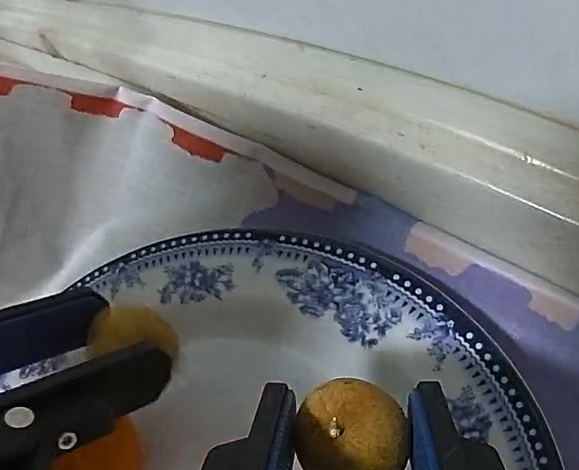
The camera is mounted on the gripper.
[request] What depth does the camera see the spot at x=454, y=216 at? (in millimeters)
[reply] 168
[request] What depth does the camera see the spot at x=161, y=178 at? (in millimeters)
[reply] 221
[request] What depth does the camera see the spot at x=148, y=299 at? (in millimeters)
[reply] 197
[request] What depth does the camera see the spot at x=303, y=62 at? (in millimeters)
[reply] 181
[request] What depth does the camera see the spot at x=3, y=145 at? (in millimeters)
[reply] 199
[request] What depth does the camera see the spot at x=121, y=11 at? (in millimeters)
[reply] 237
